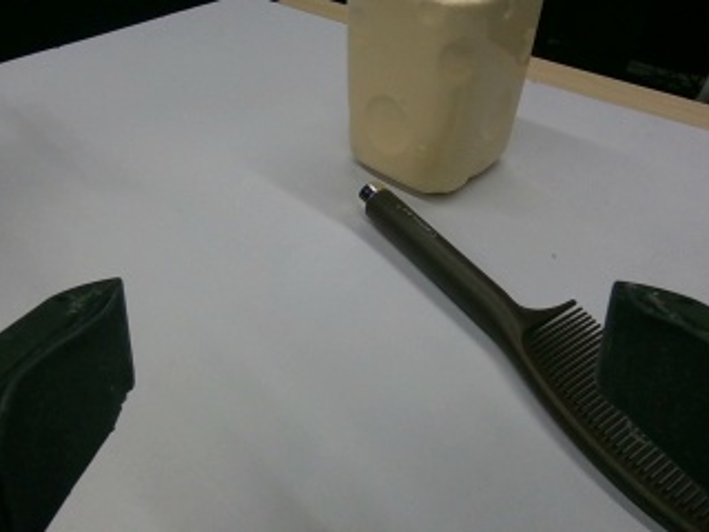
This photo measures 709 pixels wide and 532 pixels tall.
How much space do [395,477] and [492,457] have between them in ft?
0.122

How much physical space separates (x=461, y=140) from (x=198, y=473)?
0.665ft

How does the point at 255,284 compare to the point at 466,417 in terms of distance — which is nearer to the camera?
the point at 466,417

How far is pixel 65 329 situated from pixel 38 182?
303 mm

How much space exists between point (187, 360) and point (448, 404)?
0.114 meters

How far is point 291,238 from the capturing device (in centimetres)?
26.8

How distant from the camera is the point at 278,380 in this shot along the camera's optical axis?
0.667 ft

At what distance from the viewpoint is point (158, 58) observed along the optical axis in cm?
45.3

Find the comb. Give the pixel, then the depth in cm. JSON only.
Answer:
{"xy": [521, 322], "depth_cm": 20.9}

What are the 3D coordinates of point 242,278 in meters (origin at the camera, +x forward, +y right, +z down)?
(0.246, -0.058, 0.006)

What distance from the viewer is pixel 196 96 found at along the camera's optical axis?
15.53 inches

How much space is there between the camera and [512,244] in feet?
0.863

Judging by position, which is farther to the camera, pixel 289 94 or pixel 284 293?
pixel 289 94

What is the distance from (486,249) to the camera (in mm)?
261

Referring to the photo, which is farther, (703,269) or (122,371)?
(703,269)

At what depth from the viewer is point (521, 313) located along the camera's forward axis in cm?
21.2

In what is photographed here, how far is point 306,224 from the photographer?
0.276m

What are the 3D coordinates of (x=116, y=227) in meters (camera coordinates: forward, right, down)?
(0.275, -0.141, -0.023)
